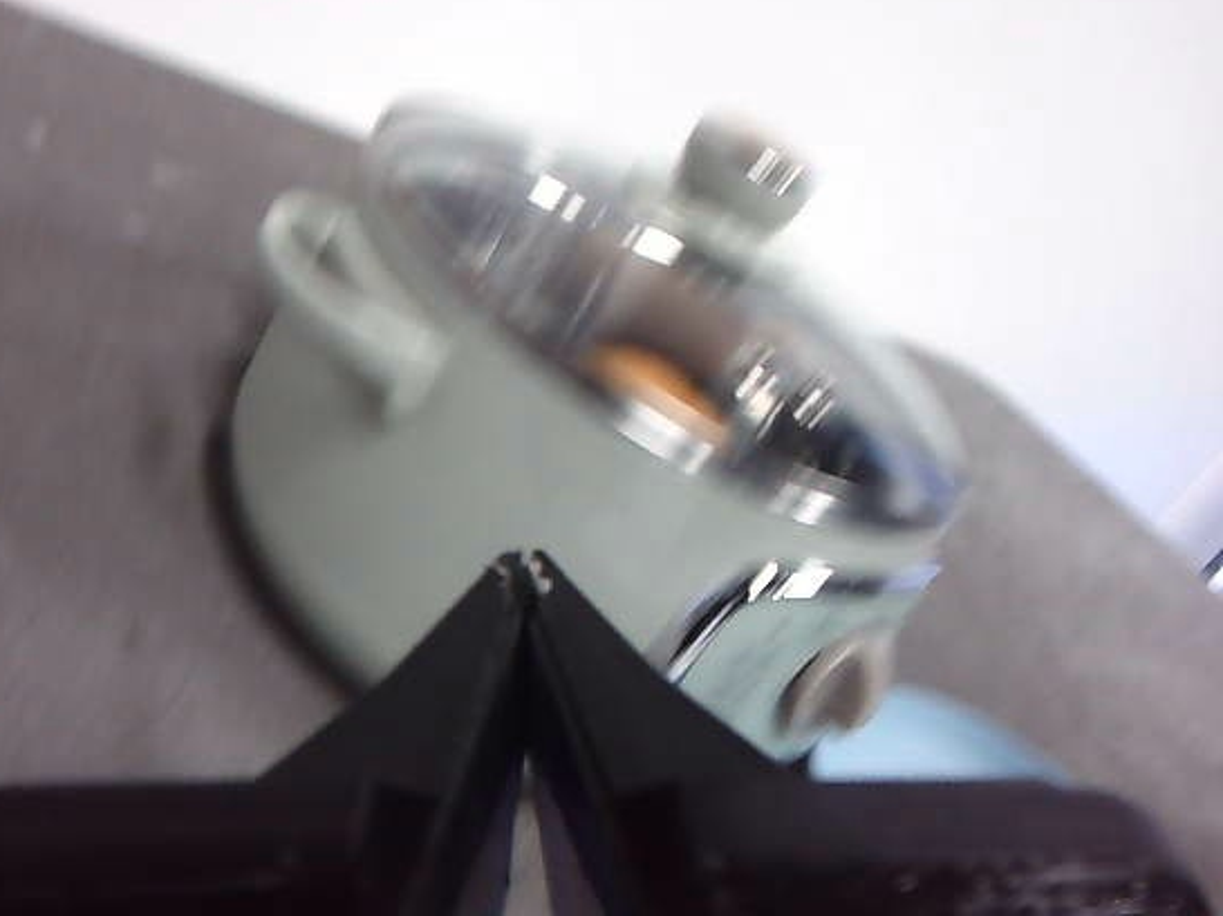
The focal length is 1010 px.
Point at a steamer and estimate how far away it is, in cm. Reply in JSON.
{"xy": [529, 513], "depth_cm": 26.9}
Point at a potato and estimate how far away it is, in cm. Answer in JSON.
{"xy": [652, 372], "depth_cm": 39.6}
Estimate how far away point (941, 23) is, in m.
0.893
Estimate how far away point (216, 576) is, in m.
0.339
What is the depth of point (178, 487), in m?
0.366
